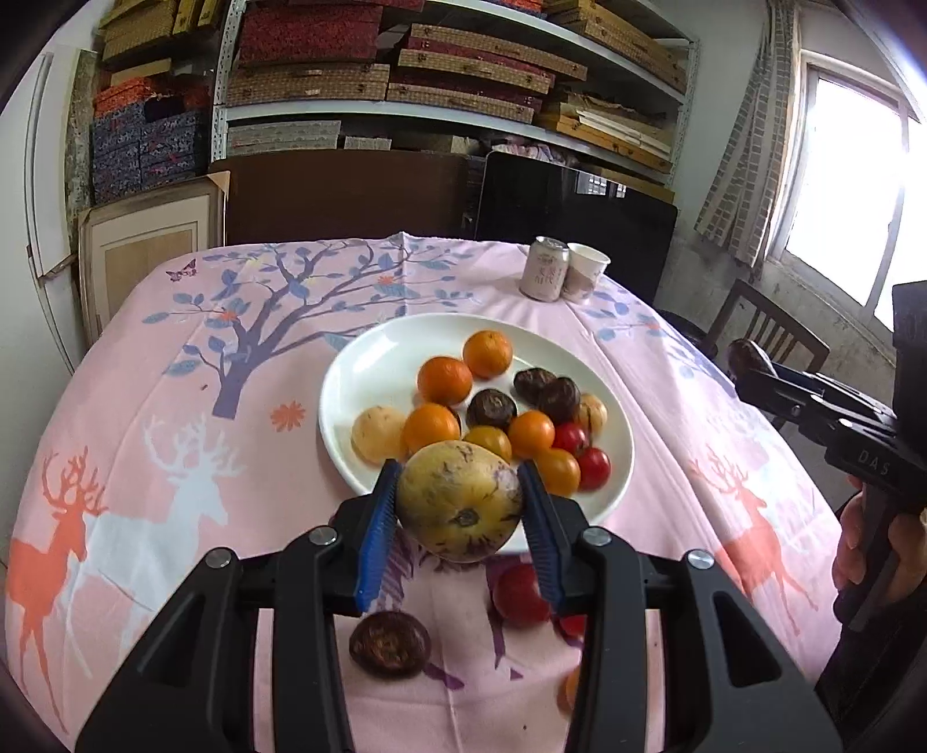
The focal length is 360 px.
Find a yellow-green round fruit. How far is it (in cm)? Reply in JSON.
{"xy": [461, 499], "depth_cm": 9.5}
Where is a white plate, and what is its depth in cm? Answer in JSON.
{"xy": [371, 359], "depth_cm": 31.1}
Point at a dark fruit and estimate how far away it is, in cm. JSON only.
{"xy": [390, 643], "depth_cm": 14.3}
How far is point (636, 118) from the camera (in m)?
1.154
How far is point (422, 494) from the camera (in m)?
0.097
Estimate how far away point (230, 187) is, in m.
0.859
